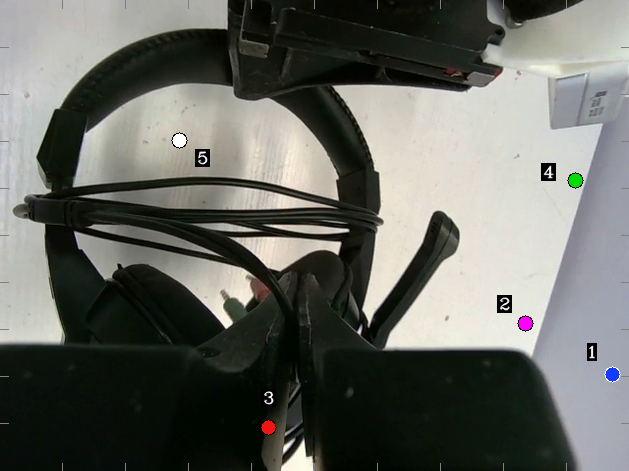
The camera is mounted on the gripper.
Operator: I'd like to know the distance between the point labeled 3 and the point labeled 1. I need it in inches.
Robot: 23.9 inches.
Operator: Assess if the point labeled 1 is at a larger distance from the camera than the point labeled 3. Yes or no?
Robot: Yes.
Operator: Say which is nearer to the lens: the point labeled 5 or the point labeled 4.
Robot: The point labeled 5.
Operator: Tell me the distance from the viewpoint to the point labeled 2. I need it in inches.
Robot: 21.2 inches.
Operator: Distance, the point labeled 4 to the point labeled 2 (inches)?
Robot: 8.2 inches.
